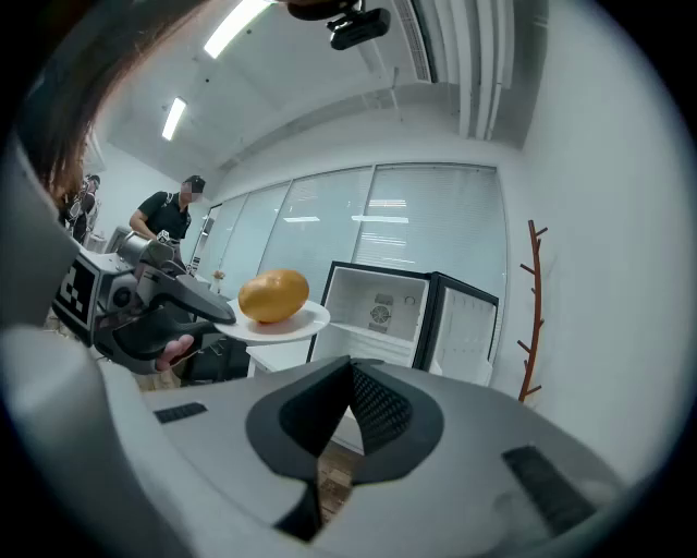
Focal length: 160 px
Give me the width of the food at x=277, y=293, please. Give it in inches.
My estimate is 3.2 in.

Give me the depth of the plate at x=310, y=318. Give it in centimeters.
20.2 cm or so.

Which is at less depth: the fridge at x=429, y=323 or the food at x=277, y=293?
That would be the food.

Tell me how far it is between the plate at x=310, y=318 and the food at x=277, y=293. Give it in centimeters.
5.6 cm

